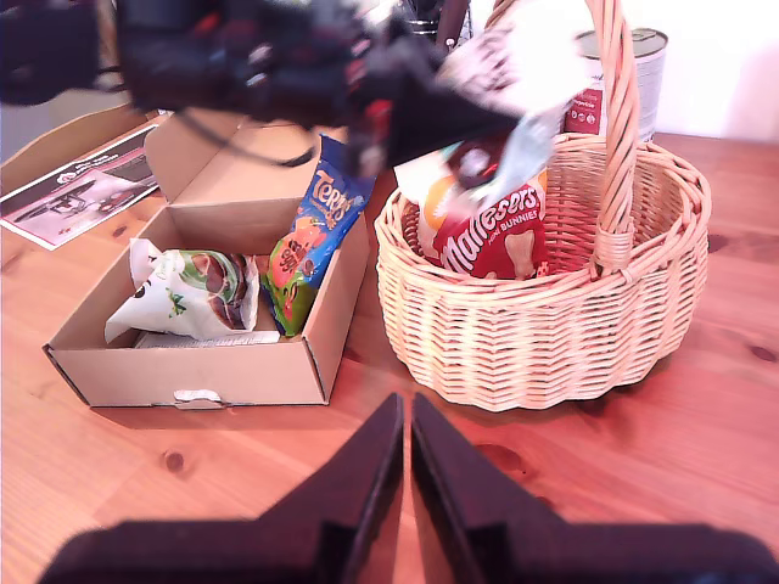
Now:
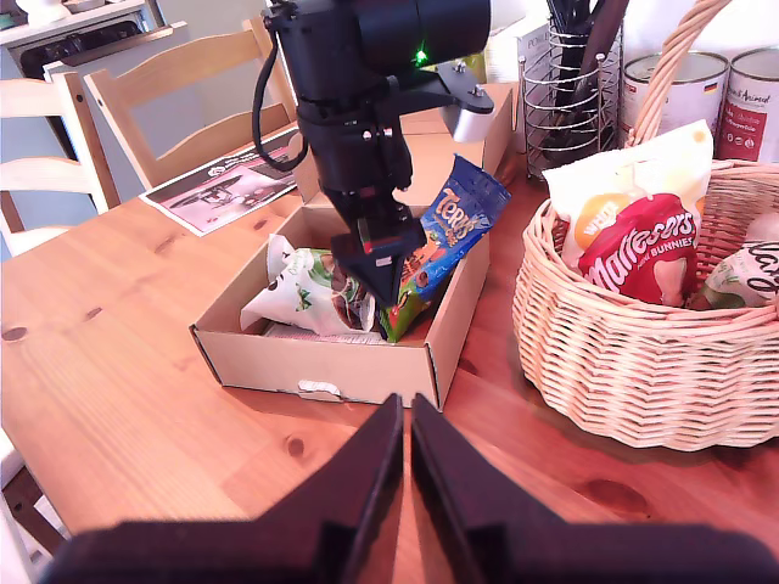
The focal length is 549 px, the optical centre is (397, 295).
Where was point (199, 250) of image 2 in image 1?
[51, 265]
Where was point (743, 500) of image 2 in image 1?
[599, 445]
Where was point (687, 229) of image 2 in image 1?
[531, 202]
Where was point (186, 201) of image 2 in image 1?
[34, 213]
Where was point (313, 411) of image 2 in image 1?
[192, 422]
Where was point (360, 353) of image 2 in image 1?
[237, 355]
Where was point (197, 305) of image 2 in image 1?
[53, 325]
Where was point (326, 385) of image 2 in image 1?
[205, 392]
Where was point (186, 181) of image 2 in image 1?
[33, 191]
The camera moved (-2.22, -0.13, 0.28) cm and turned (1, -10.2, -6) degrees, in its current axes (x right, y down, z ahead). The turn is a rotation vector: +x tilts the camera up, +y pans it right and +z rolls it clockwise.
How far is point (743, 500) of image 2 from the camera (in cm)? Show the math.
Same point in image 1: (599, 445)
Lens distortion: small
With the camera's turn undone = (599, 445) rotated by (-1, 10.2, 6) degrees = (701, 496)
Disparity in x = 701 - 743 = -42 px
Pixels from centre = 701 - 397 = 304 px
Depth = (focal length * move right - pixels from centre * move ahead) / disparity = (549 * (-2.22) - 304 * 0.28) / (-42) = (-1218.78 - 85.12) / (-42) = -1303.9 / (-42) = 31.0 cm
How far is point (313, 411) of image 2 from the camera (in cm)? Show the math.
Same point in image 1: (192, 422)
Lens distortion: small
With the camera's turn undone = (192, 422) rotated by (-1, 10.2, 6) degrees = (285, 409)
Disparity in x = 285 - 313 = -28 px
Pixels from centre = 285 - 397 = -112 px
Depth = (focal length * move right - pixels from centre * move ahead) / disparity = (549 * (-2.22) - (-112) * 0.28) / (-28) = (-1218.78 - (-31.36)) / (-28) = -1187.42 / (-28) = 42.4 cm
